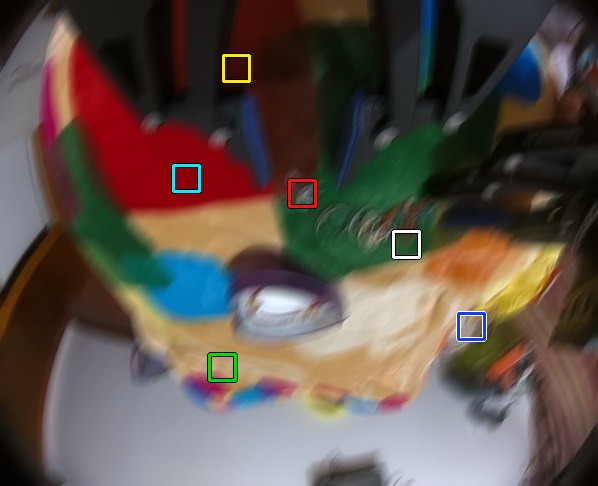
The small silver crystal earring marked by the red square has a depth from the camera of 0.137 meters.
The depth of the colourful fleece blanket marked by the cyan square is 0.114 meters.
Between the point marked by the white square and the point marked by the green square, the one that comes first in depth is the point marked by the white square.
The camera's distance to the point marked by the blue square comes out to 0.864 meters.
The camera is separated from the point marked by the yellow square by 0.083 meters.
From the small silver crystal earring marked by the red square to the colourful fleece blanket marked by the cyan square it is 0.069 meters.
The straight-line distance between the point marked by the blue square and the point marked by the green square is 1.092 meters.
